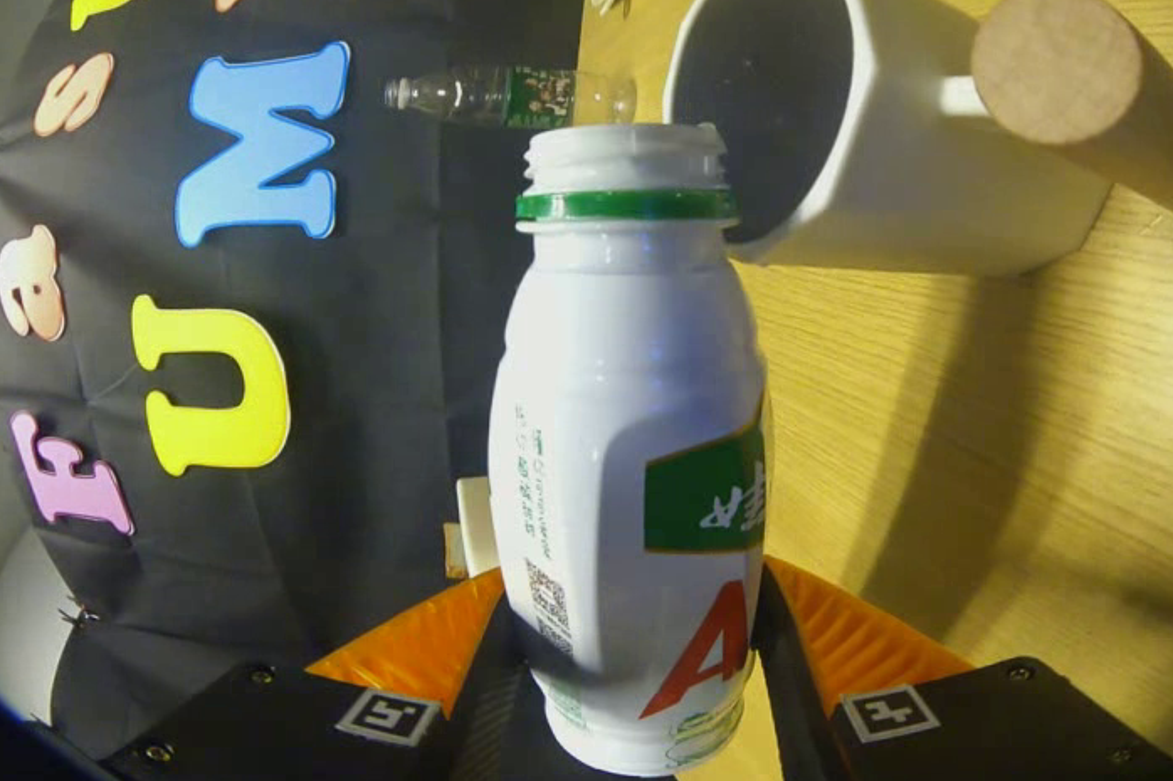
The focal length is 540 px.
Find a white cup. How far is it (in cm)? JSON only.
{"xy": [862, 136], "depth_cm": 7.1}
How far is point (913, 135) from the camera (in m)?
0.073
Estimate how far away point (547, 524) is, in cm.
8.8
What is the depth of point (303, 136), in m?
0.636
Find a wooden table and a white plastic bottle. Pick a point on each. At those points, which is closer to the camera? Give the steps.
Wooden table: at (1074, 449), depth ≈ 11.5 cm
White plastic bottle: at (632, 466), depth ≈ 8.3 cm
Depths: 8.3 < 11.5
Closer: white plastic bottle
